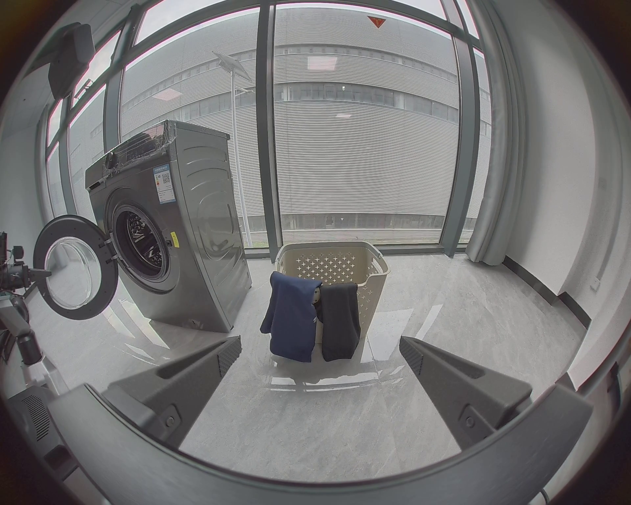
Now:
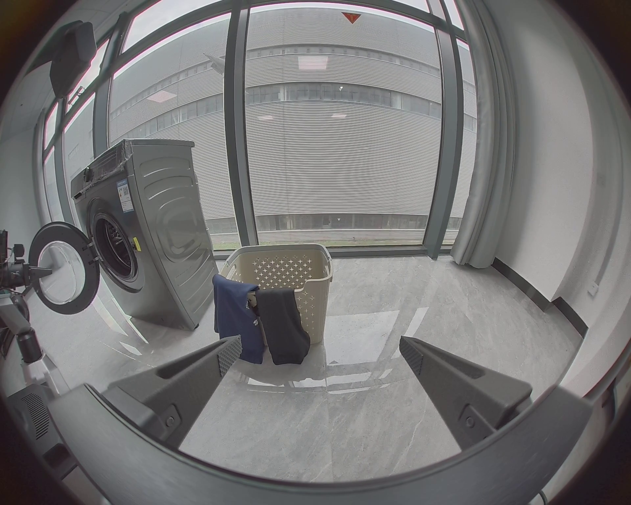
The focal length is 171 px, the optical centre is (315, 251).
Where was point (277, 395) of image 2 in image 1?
[333, 391]
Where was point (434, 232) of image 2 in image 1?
[451, 231]
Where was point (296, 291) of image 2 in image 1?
[359, 286]
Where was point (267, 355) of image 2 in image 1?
[316, 353]
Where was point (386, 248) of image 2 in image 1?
[406, 247]
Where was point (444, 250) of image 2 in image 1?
[460, 248]
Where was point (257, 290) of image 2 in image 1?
[321, 286]
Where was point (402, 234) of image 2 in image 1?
[418, 234]
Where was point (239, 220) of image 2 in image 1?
[268, 218]
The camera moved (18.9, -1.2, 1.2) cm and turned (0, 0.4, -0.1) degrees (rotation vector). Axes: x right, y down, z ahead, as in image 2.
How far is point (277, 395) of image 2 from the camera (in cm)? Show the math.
In image 1: (333, 391)
Lens distortion: too large to triangulate
Estimated depth: about 47.1 cm
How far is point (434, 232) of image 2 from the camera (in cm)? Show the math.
In image 1: (451, 231)
Lens distortion: too large to triangulate
Estimated depth: about 123.2 cm
